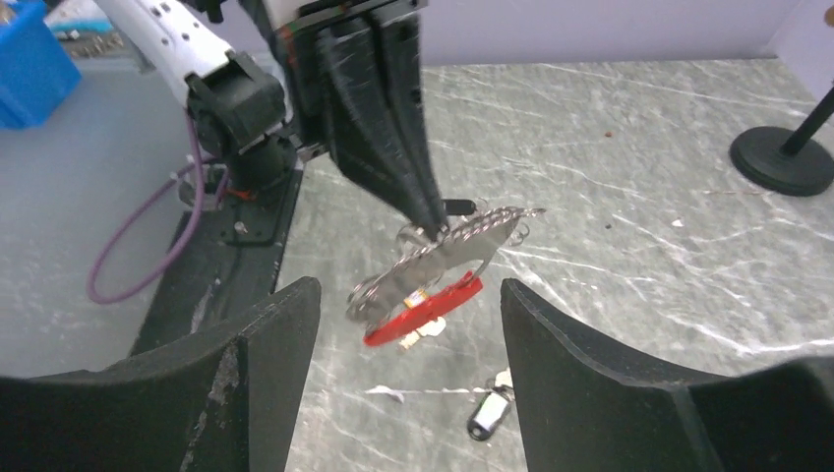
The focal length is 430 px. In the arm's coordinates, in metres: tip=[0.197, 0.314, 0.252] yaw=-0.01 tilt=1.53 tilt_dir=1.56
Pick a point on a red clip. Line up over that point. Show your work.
Red clip: pixel (403, 324)
Going straight down, the gripper lands at: (423, 444)
Error right in the picture ≈ -0.009 m
Error up in the picture ≈ 0.039 m
Picture right, in the arm's axes = (cos(yaw), sin(yaw)) = (cos(-0.01), sin(-0.01)) = (1.000, -0.010)
Picture up, in the arm's axes = (-sin(yaw), cos(yaw)) = (0.010, 1.000)
Move = error right * picture right + error up * picture up = -0.009 * (1.000, -0.010) + 0.039 * (0.010, 1.000) = (-0.009, 0.039) m
Goal = tip + move = (0.197, 0.314) + (-0.009, 0.039) = (0.188, 0.353) m
Length of the move = sqrt((-0.009)^2 + 0.039^2) = 0.040 m
Lined up before the move (within 0.02 m)? 0.040 >= 0.02, so no
